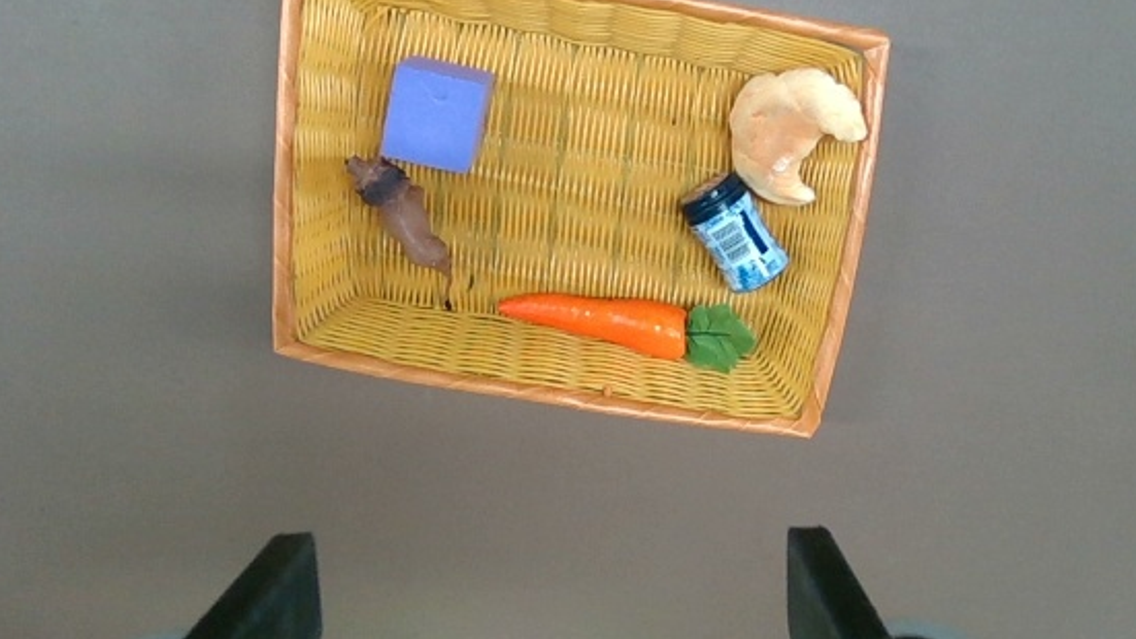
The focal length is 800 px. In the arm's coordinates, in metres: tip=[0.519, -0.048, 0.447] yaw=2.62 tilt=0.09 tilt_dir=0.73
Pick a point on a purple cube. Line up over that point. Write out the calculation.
Purple cube: at (436, 97)
Where the gripper would land: (605, 212)
Offset right in the picture ≈ -0.107 m
Offset up in the picture ≈ 0.085 m
Picture right, in the arm's axes = (cos(yaw), sin(yaw)) = (cos(2.62), sin(2.62)) = (-0.867, 0.498)
Picture up, in the arm's axes = (-sin(yaw), cos(yaw)) = (-0.498, -0.867)
Move = offset right × picture right + offset up × picture up = -0.107 × (-0.867, 0.498) + 0.085 × (-0.498, -0.867) = (0.050, -0.127) m
Goal = tip + move = (0.519, -0.048) + (0.050, -0.127) = (0.569, -0.175) m
Distance to move = √(0.050² + (-0.127)²) = 0.136 m
Lined up before moving (within 0.02 m)? 0.136 ≥ 0.02, so no
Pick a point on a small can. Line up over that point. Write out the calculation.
Small can: at (720, 211)
Where the gripper would land: (605, 212)
Offset right in the picture ≈ 0.080 m
Offset up in the picture ≈ 0.006 m
Picture right, in the arm's axes = (cos(yaw), sin(yaw)) = (cos(2.62), sin(2.62)) = (-0.867, 0.498)
Picture up, in the arm's axes = (-sin(yaw), cos(yaw)) = (-0.498, -0.867)
Move = offset right × picture right + offset up × picture up = 0.080 × (-0.867, 0.498) + 0.006 × (-0.498, -0.867) = (-0.072, 0.035) m
Goal = tip + move = (0.519, -0.048) + (-0.072, 0.035) = (0.447, -0.013) m
Distance to move = √((-0.072)² + 0.035²) = 0.080 m
Lined up before moving (within 0.02 m)? 0.080 ≥ 0.02, so no
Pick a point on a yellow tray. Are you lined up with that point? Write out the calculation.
Yellow tray: at (615, 81)
Where the gripper would land: (605, 212)
Offset right in the picture ≈ 0.008 m
Offset up in the picture ≈ 0.094 m
Picture right, in the arm's axes = (cos(yaw), sin(yaw)) = (cos(2.62), sin(2.62)) = (-0.867, 0.498)
Picture up, in the arm's axes = (-sin(yaw), cos(yaw)) = (-0.498, -0.867)
Move = offset right × picture right + offset up × picture up = 0.008 × (-0.867, 0.498) + 0.094 × (-0.498, -0.867) = (-0.054, -0.078) m
Goal = tip + move = (0.519, -0.048) + (-0.054, -0.078) = (0.465, -0.126) m
Distance to move = √((-0.054)² + (-0.078)²) = 0.095 m
Lined up (within 0.02 m)? 0.095 ≥ 0.02, so no
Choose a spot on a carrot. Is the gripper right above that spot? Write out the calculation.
Carrot: at (652, 328)
Where the gripper would land: (605, 212)
Offset right in the picture ≈ 0.033 m
Offset up in the picture ≈ -0.081 m
Picture right, in the arm's axes = (cos(yaw), sin(yaw)) = (cos(2.62), sin(2.62)) = (-0.867, 0.498)
Picture up, in the arm's axes = (-sin(yaw), cos(yaw)) = (-0.498, -0.867)
Move = offset right × picture right + offset up × picture up = 0.033 × (-0.867, 0.498) + (-0.081) × (-0.498, -0.867) = (0.012, 0.087) m
Goal = tip + move = (0.519, -0.048) + (0.012, 0.087) = (0.531, 0.039) m
Distance to move = √(0.012² + 0.087²) = 0.088 m
Lined up (within 0.02 m)? 0.088 ≥ 0.02, so no
